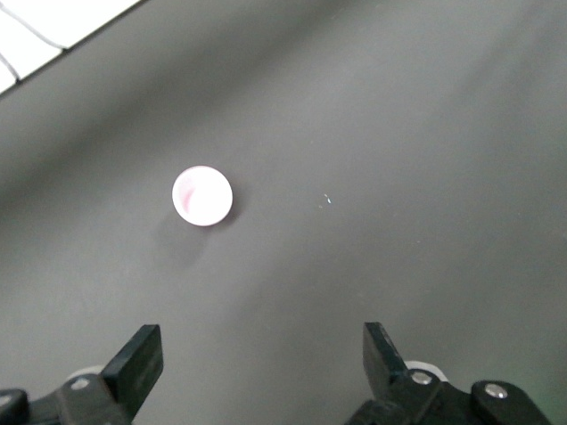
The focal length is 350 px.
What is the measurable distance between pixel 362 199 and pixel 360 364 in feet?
0.90

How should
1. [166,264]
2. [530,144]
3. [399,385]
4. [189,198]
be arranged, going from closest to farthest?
1. [399,385]
2. [189,198]
3. [166,264]
4. [530,144]

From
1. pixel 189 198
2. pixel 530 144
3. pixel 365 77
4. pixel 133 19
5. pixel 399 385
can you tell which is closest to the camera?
pixel 399 385

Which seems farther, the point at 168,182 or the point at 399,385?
the point at 168,182

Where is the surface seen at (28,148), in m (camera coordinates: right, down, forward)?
(-0.353, -0.089, 0.477)

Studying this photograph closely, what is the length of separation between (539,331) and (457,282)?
0.20m

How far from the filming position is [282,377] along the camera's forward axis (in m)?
0.52

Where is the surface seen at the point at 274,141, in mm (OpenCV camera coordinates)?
(-16, -117, 570)

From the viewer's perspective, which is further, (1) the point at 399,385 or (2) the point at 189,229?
(2) the point at 189,229

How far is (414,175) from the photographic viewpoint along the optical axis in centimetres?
62.9

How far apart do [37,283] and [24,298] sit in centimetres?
2.3

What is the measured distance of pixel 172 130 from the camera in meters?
0.53

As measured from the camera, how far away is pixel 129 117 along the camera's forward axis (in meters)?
0.52

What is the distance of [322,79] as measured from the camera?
60.8cm

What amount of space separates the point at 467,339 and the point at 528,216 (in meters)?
0.28

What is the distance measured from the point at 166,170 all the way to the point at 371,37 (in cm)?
45.0

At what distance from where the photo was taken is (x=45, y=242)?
46.6 cm

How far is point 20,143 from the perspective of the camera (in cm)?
47.5

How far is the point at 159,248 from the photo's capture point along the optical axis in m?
0.50

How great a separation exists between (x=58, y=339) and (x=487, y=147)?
798 millimetres

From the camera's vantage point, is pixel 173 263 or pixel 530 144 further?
pixel 530 144

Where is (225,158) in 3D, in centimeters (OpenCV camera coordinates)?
(-9.2, -8.6, 54.5)

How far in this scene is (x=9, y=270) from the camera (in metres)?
0.45
